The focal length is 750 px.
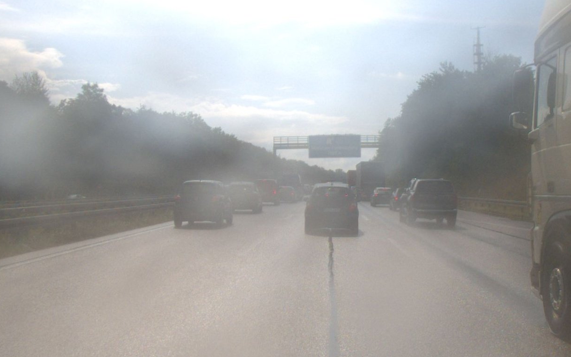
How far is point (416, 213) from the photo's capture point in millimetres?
28365

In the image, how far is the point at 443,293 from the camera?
10.6m

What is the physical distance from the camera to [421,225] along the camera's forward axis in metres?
28.6

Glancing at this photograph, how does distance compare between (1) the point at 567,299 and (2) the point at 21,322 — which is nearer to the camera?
(1) the point at 567,299

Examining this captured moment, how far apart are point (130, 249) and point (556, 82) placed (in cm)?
1250

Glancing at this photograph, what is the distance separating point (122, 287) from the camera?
11558 mm

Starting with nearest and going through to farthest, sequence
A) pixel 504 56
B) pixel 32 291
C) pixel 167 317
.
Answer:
pixel 167 317, pixel 32 291, pixel 504 56

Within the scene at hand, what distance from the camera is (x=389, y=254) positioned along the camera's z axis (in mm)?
16861

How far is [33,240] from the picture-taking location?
60.4 ft

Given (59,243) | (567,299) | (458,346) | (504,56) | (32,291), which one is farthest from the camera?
(504,56)

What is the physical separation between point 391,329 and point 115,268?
723 cm

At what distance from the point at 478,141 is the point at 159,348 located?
64.9m

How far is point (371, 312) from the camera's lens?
911 cm

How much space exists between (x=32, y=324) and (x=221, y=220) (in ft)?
61.7

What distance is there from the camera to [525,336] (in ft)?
25.0

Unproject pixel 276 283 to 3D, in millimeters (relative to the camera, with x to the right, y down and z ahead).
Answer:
(-140, 1549, 11740)

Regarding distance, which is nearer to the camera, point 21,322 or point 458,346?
point 458,346

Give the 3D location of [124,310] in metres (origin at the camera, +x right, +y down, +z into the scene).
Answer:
(-1.94, 1.53, 9.33)

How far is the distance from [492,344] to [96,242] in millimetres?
14587

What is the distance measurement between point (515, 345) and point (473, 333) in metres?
0.60

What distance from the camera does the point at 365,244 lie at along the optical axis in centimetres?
1957

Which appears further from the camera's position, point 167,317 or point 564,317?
point 167,317

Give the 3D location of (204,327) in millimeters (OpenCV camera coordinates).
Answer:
(-855, 1506, 8067)
